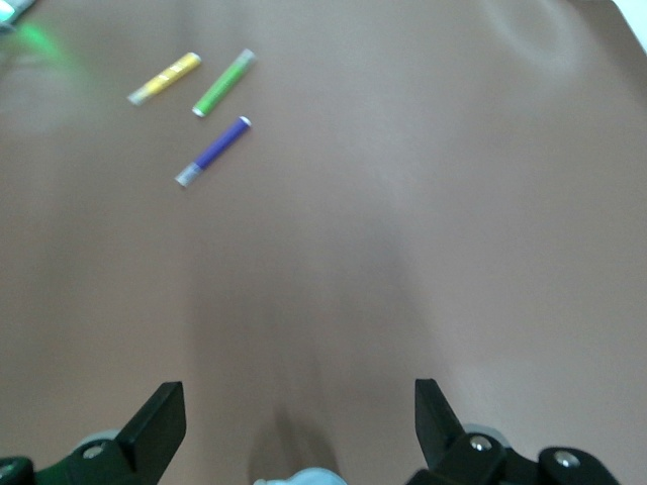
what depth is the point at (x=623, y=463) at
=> About 31.9 cm
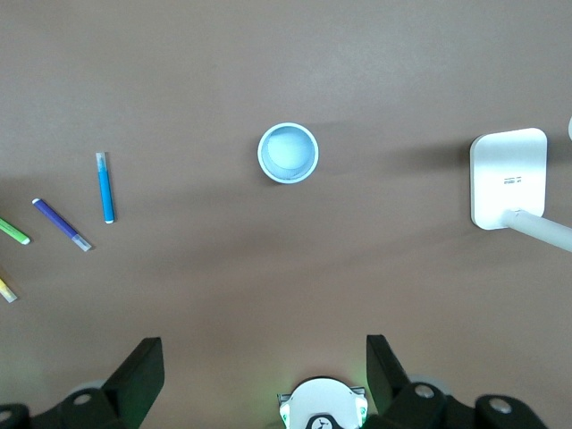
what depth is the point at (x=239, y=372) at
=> About 73.7 cm
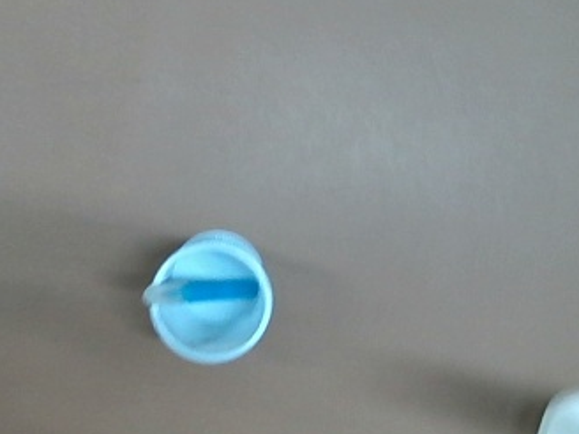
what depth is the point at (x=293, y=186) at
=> About 59.6 cm
